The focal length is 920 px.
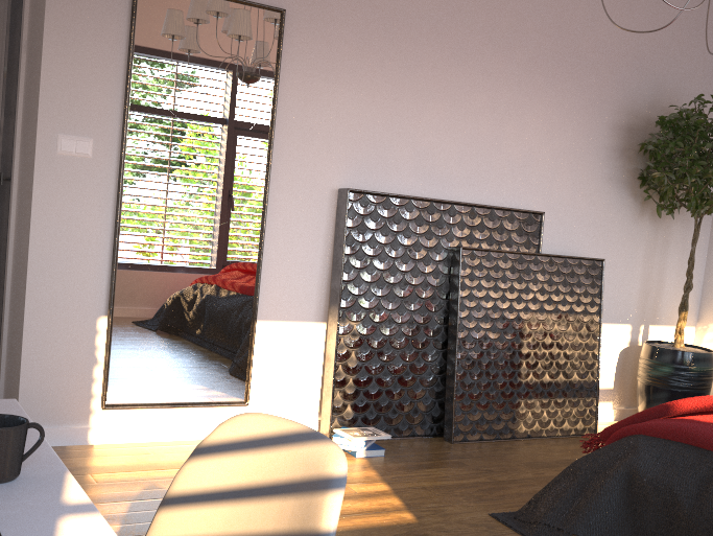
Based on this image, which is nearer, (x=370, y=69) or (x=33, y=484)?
(x=33, y=484)

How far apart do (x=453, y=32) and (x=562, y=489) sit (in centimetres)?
246

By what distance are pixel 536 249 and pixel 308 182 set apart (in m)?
1.40

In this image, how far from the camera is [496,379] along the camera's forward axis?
192 inches

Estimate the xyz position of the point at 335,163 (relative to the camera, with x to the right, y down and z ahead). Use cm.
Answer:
(-10, -51, 455)

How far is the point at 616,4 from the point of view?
529cm

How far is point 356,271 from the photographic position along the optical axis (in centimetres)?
455

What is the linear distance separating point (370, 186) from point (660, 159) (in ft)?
5.72

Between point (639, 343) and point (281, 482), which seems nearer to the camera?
point (281, 482)

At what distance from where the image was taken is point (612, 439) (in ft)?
11.8

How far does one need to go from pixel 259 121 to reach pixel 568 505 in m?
2.20

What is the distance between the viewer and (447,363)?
15.7ft

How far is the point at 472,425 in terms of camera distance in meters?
4.79

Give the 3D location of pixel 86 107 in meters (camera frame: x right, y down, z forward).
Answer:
(-1.12, -0.67, 3.97)

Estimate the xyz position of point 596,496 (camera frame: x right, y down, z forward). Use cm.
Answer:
(88, 84, 331)

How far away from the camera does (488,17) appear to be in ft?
16.0

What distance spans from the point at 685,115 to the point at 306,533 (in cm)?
464

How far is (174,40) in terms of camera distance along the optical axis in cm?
410

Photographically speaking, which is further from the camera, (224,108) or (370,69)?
(370,69)

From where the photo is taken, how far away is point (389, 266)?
183 inches

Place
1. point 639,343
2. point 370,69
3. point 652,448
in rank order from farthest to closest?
point 639,343, point 370,69, point 652,448

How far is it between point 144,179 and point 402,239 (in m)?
1.30

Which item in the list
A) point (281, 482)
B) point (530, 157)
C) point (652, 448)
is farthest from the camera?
point (530, 157)
